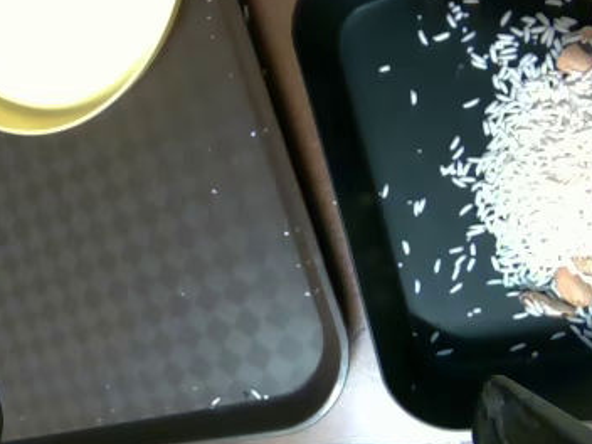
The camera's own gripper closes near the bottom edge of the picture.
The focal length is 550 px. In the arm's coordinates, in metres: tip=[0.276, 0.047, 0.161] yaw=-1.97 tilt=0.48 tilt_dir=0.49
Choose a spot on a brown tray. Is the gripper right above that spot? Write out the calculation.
Brown tray: at (84, 259)
Where the gripper would land: (365, 263)
Error right in the picture ≈ -0.161 m
Error up in the picture ≈ -0.015 m
Picture right, in the arm's axes = (cos(yaw), sin(yaw)) = (cos(-1.97), sin(-1.97)) = (-0.389, -0.921)
Picture up, in the arm's axes = (-sin(yaw), cos(yaw)) = (0.921, -0.389)
Move = error right × picture right + error up × picture up = -0.161 × (-0.389, -0.921) + (-0.015) × (0.921, -0.389) = (0.049, 0.154) m
New position = tip + move = (0.276, 0.047) + (0.049, 0.154) = (0.325, 0.201) m
Distance to move = √(0.049² + 0.154²) = 0.162 m
Lined up (within 0.02 m)? 0.162 ≥ 0.02, so no
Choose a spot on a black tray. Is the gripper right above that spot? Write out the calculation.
Black tray: at (372, 175)
Where the gripper would land: (365, 263)
Error right in the picture ≈ -0.001 m
Error up in the picture ≈ 0.036 m
Picture right, in the arm's axes = (cos(yaw), sin(yaw)) = (cos(-1.97), sin(-1.97)) = (-0.389, -0.921)
Picture up, in the arm's axes = (-sin(yaw), cos(yaw)) = (0.921, -0.389)
Move = error right × picture right + error up × picture up = -0.001 × (-0.389, -0.921) + 0.036 × (0.921, -0.389) = (0.034, -0.013) m
New position = tip + move = (0.276, 0.047) + (0.034, -0.013) = (0.310, 0.034) m
Distance to move = √(0.034² + (-0.013)²) = 0.036 m
Lined up (within 0.02 m)? 0.036 ≥ 0.02, so no
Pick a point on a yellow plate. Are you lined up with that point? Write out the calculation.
Yellow plate: at (42, 7)
Where the gripper would land: (365, 263)
Error right in the picture ≈ -0.181 m
Error up in the picture ≈ 0.126 m
Picture right, in the arm's axes = (cos(yaw), sin(yaw)) = (cos(-1.97), sin(-1.97)) = (-0.389, -0.921)
Picture up, in the arm's axes = (-sin(yaw), cos(yaw)) = (0.921, -0.389)
Move = error right × picture right + error up × picture up = -0.181 × (-0.389, -0.921) + 0.126 × (0.921, -0.389) = (0.186, 0.118) m
New position = tip + move = (0.276, 0.047) + (0.186, 0.118) = (0.462, 0.165) m
Distance to move = √(0.186² + 0.118²) = 0.220 m
Lined up (within 0.02 m)? 0.220 ≥ 0.02, so no
